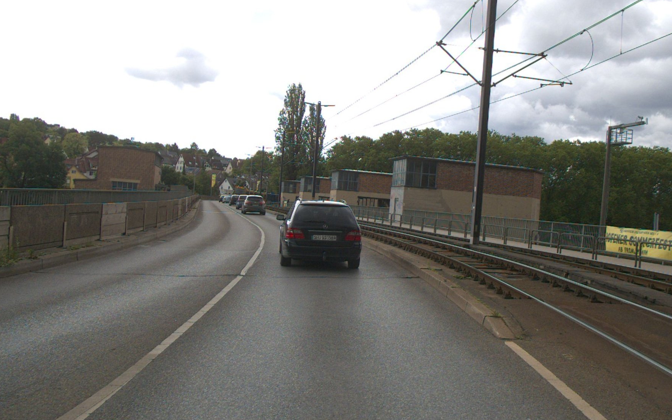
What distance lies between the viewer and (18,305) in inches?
317

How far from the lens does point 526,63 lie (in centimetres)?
2142

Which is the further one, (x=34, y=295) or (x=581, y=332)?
(x=34, y=295)

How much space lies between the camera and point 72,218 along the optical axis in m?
13.8

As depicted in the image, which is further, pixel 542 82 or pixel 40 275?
pixel 542 82

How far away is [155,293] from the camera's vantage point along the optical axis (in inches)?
367

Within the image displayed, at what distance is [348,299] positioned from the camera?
943 centimetres

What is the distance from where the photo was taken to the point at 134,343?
6308mm

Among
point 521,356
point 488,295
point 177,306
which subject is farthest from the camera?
point 488,295

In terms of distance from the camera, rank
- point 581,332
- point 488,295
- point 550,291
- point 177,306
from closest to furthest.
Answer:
1. point 581,332
2. point 177,306
3. point 488,295
4. point 550,291

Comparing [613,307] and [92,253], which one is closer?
[613,307]

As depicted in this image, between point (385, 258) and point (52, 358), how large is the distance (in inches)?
422

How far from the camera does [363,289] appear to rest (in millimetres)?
10550

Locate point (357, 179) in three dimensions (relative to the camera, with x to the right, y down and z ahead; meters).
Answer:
(2.86, -3.73, 79.62)

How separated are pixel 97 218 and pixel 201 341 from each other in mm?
9873

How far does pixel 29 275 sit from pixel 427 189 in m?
43.9

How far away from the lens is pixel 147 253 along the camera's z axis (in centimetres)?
1503

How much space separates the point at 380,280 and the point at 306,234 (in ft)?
6.03

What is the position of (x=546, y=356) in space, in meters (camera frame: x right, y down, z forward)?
(2.12, 1.40, 6.14)

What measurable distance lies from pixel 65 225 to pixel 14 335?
731 centimetres

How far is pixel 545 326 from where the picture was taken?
7.46 m

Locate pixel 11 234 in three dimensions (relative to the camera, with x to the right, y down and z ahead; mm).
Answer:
(-5908, 415, 11300)

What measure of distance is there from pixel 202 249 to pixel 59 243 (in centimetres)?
381
